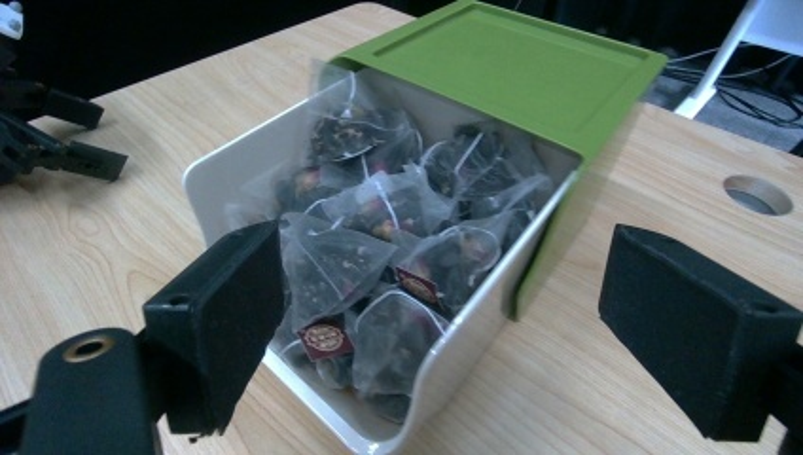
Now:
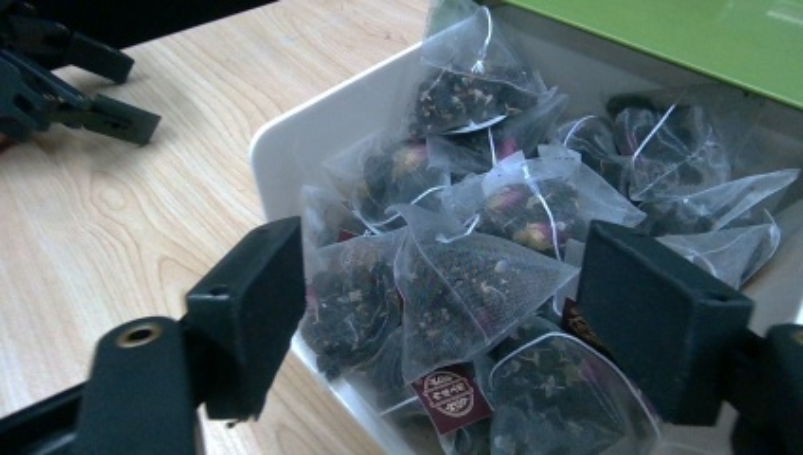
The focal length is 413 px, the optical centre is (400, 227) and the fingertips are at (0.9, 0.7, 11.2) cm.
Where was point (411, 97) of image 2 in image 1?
[307, 136]
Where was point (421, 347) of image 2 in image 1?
[304, 309]
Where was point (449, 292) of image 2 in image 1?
[318, 269]
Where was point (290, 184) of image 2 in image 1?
[218, 204]
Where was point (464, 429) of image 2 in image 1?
[332, 359]
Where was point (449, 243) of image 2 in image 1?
[317, 235]
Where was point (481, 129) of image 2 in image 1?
[357, 157]
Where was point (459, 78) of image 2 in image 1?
[336, 121]
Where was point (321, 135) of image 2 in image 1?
[238, 167]
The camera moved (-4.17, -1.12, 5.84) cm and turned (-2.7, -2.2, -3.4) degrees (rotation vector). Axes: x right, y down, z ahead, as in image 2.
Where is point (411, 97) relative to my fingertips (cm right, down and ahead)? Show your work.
Match in image 1: (307, 136)
Lens distortion: small
With the camera's turn undone = (307, 136) rotated by (2.7, 2.2, 3.4) degrees = (329, 111)
Parallax in x = 329 - 411 = -82 px
Pixels from centre = 329 - 400 = -71 px
Depth = (focal length · move right - pixels from centre · move ahead) / parallax = (413 · (-4.17) - (-71) · 5.84) / (-82) = (-1722.21 - (-414.64)) / (-82) = -1307.57 / (-82) = 15.9 cm
Right of the camera = (x - centre x) · depth / focal length = (411 - 400) · 15.9 / 413 = 0.4 cm
Down from the camera = (y - centre y) · depth / focal length = (97 - 227) · 15.9 / 413 = -5.0 cm
From the fingertips = (right, down, depth) - fingertips = (0.4, -5.0, 15.9) - (0.9, 0.7, 11.2) = (-0.5, -5.7, 4.7) cm
Between the fingers? no
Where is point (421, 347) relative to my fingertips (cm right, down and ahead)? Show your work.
Match in image 1: (304, 309)
Lens distortion: small
With the camera's turn undone = (304, 309) rotated by (2.7, 2.2, 3.4) degrees = (317, 283)
Parallax in x = 317 - 421 = -104 px
Pixels from centre = 317 - 400 = -83 px
Depth = (focal length · move right - pixels from centre · move ahead) / parallax = (413 · (-4.17) - (-83) · 5.84) / (-104) = (-1722.21 - (-484.72)) / (-104) = -1237.49 / (-104) = 11.9 cm
Right of the camera = (x - centre x) · depth / focal length = (421 - 400) · 11.9 / 413 = 0.6 cm
Down from the camera = (y - centre y) · depth / focal length = (347 - 227) · 11.9 / 413 = 3.5 cm
From the fingertips = (right, down, depth) - fingertips = (0.6, 3.5, 11.9) - (0.9, 0.7, 11.2) = (-0.3, 2.8, 0.7) cm
Between the fingers? no
